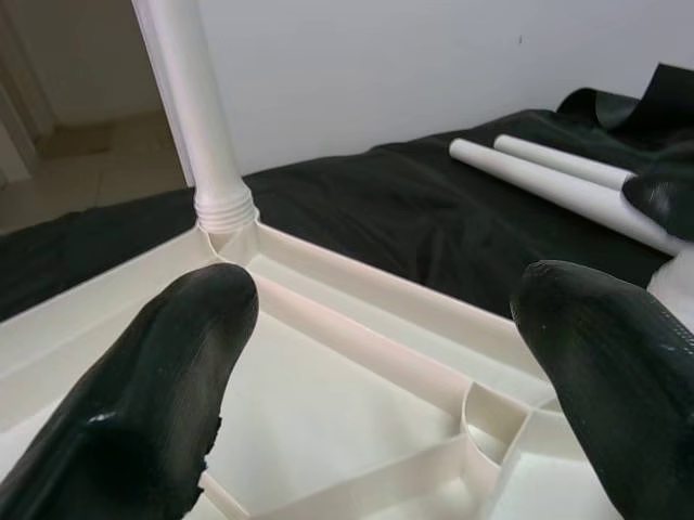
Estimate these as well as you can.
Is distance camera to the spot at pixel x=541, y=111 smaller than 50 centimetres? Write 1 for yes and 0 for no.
0
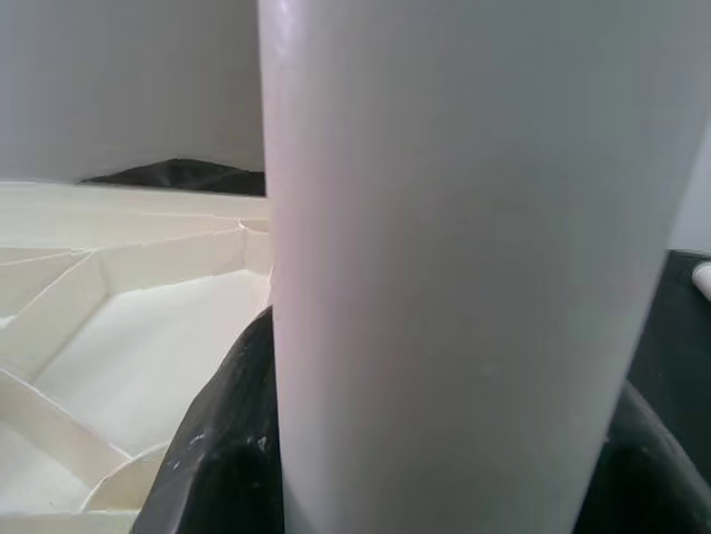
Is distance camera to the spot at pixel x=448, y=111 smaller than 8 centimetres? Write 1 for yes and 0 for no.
1
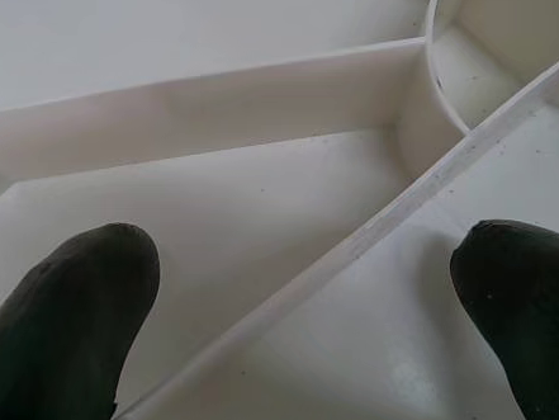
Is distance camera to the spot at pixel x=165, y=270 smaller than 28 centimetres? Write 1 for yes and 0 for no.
1
